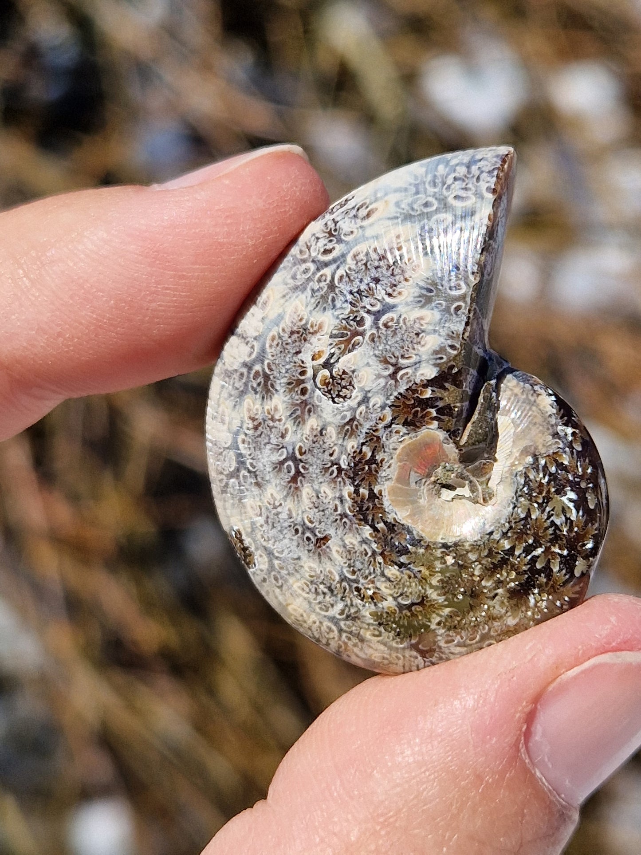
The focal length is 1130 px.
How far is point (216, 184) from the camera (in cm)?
9.8
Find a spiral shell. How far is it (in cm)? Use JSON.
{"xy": [399, 433], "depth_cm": 8.3}
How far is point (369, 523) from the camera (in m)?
0.083
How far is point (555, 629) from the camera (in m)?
0.081
